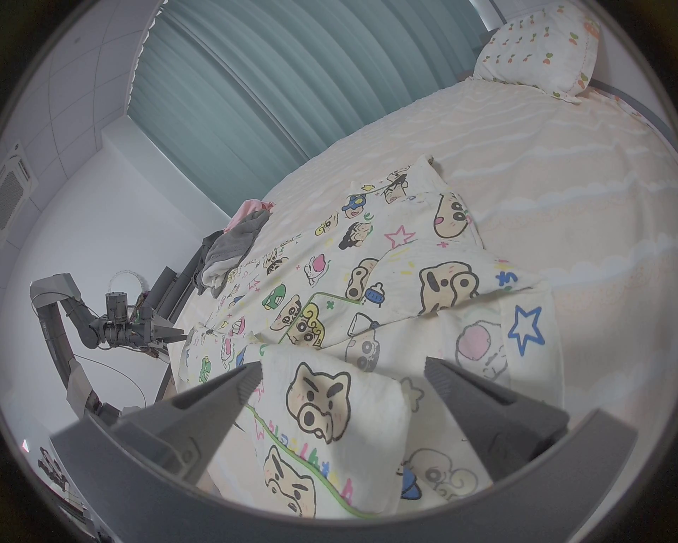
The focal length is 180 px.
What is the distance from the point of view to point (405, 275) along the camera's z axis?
0.416 feet

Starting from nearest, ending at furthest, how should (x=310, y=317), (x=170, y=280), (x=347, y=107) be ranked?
(x=310, y=317) → (x=347, y=107) → (x=170, y=280)

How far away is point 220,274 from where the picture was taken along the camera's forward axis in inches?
20.16

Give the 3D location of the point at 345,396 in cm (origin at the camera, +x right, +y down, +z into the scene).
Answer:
(0.3, 6.3, 8.2)

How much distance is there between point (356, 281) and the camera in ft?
0.536

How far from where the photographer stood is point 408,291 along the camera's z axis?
122mm

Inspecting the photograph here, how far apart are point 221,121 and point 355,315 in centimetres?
214.3

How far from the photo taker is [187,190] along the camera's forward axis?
75.65 inches

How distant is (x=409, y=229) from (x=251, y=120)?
6.094ft

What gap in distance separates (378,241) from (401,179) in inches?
4.24

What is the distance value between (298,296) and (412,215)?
0.163 m

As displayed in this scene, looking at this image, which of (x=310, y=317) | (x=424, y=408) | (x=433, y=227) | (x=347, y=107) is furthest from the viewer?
(x=347, y=107)

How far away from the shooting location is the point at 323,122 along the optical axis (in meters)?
1.165

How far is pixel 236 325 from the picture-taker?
0.907 feet

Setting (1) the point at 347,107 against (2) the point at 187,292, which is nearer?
(1) the point at 347,107

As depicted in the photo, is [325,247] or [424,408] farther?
[325,247]

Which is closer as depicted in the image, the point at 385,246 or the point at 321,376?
the point at 321,376

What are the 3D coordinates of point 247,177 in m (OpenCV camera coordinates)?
(-1.016, -1.037, 1.771)

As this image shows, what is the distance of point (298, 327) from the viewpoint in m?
0.166

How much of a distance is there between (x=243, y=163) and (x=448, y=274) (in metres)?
2.172

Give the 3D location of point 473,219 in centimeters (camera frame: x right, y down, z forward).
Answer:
(12.0, -4.7, 13.8)

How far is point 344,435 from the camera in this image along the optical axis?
71mm

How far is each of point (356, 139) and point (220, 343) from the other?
90.6 cm
